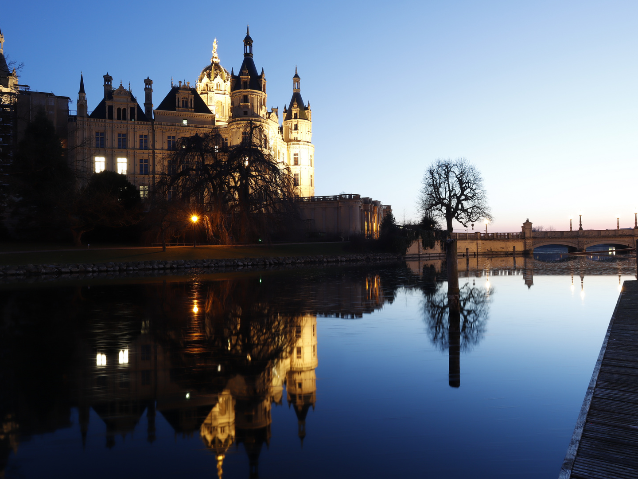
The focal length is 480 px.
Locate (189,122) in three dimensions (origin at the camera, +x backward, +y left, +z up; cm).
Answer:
(-6660, 1770, 1603)

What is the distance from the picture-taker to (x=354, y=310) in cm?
1419

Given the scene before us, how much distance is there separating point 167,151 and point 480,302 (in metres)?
55.5

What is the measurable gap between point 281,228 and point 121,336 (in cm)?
2883

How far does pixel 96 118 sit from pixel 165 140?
341 inches

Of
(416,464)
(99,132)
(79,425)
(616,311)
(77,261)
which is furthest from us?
(99,132)

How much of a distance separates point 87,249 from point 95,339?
30.3 meters

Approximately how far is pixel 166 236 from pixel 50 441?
3980cm

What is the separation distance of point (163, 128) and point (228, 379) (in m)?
62.9

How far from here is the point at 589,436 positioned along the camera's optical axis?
13.8 feet

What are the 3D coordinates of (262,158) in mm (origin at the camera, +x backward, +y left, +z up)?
(-37047, 4318, 6201)

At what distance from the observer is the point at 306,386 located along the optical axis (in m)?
6.81

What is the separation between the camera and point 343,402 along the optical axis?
6111 mm

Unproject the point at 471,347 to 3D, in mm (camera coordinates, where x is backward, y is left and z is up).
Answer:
(-9208, -2940, -2092)

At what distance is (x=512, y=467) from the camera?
4249 millimetres

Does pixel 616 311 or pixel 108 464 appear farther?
pixel 616 311

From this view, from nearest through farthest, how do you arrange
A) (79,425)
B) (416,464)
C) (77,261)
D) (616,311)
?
(416,464) < (79,425) < (616,311) < (77,261)

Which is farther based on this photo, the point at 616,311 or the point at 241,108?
the point at 241,108

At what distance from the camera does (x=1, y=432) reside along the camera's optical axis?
5.12 metres

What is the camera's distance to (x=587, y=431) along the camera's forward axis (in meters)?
4.29

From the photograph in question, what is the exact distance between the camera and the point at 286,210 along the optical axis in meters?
36.9

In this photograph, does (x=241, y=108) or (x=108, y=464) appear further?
(x=241, y=108)

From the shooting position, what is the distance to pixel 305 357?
8432mm
